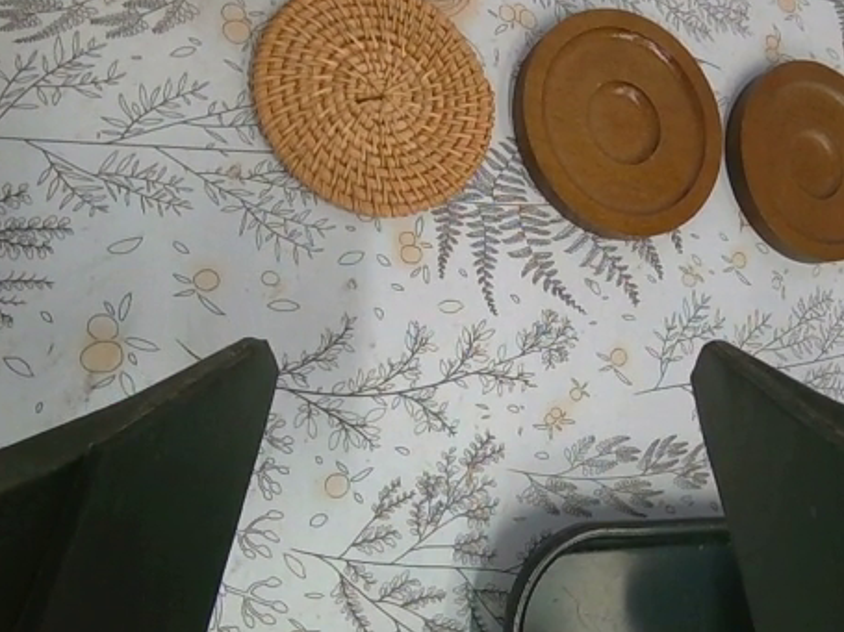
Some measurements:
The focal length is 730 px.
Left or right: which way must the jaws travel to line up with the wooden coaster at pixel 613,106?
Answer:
right
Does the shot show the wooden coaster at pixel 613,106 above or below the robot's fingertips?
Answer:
above
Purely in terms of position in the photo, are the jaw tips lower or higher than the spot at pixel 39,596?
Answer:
higher
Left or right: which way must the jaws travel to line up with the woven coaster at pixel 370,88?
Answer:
left
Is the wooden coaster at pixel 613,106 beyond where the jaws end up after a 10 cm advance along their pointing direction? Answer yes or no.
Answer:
yes
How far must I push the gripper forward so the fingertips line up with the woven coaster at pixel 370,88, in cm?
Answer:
16
